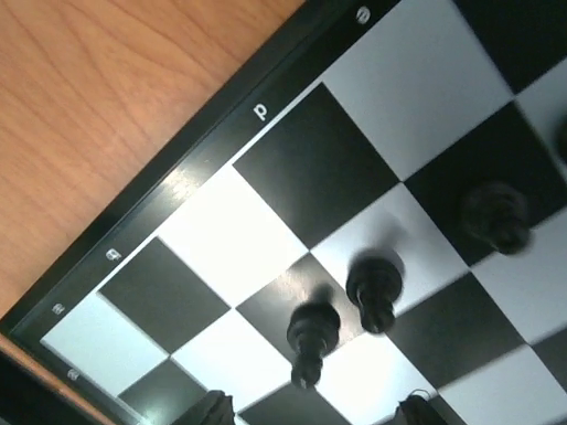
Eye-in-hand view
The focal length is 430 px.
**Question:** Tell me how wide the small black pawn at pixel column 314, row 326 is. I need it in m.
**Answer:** about 0.013 metres

